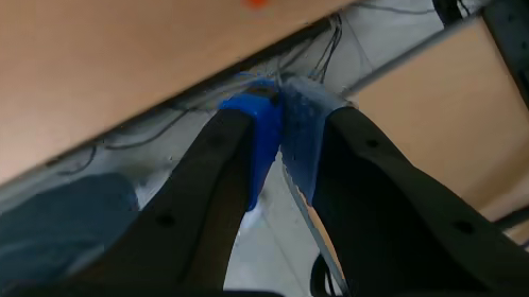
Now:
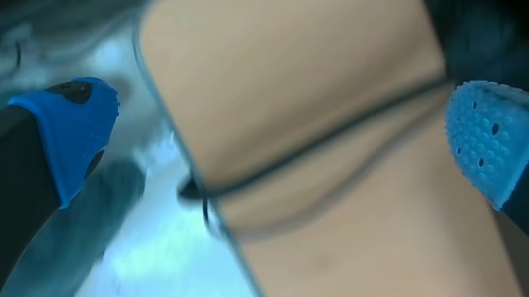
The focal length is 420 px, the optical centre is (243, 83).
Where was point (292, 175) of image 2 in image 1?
hidden
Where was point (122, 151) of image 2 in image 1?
hidden
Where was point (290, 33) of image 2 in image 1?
[420, 149]
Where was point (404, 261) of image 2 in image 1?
out of view
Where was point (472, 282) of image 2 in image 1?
out of view
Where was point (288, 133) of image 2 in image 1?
hidden
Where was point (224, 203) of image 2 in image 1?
out of view
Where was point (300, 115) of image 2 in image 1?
hidden
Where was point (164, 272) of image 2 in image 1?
out of view
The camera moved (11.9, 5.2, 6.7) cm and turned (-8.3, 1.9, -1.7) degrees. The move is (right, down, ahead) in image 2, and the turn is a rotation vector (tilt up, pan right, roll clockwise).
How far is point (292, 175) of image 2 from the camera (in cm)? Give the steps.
Match in image 1: hidden, so can't triangulate
Depth ≈ 37.4 cm
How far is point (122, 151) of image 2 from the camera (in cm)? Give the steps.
Match in image 1: hidden, so can't triangulate
Depth ≈ 113.6 cm
